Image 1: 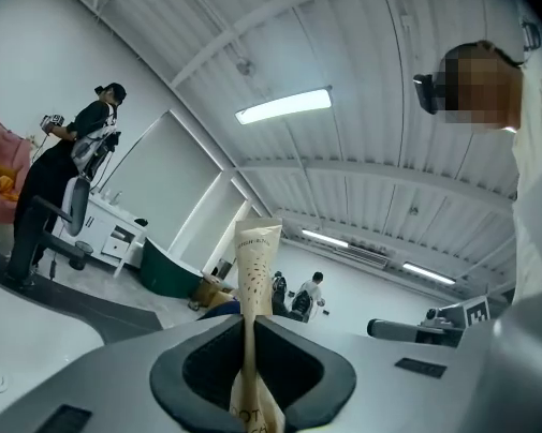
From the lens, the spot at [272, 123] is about 7 feet away.
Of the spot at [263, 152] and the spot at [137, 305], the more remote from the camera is the spot at [263, 152].
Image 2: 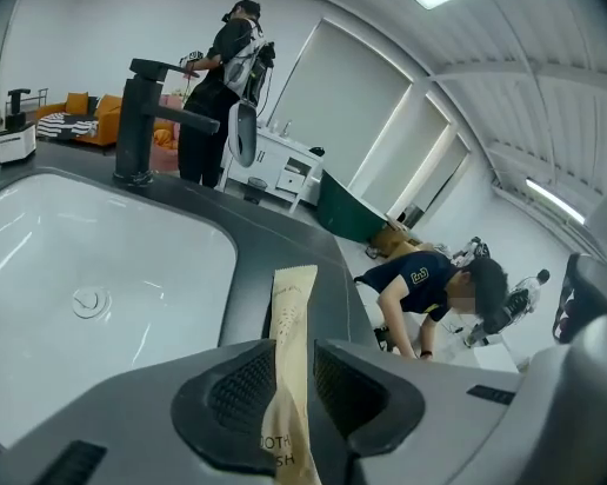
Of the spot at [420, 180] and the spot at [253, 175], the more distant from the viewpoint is the spot at [420, 180].
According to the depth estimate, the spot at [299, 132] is 8 feet from the camera.
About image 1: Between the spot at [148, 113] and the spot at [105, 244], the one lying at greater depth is the spot at [148, 113].
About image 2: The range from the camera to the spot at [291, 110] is 7 feet.
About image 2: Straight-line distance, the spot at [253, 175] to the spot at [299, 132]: 3 feet.
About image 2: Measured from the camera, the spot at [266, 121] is 7 feet away.
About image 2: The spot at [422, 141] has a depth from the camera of 8 feet.
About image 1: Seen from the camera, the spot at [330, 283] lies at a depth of 14 feet.
